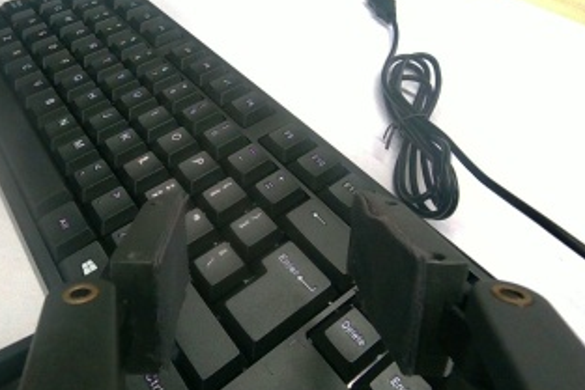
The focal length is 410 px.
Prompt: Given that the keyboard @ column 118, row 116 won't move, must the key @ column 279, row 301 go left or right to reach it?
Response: left

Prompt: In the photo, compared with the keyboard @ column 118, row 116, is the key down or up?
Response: down

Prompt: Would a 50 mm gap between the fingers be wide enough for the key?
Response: yes

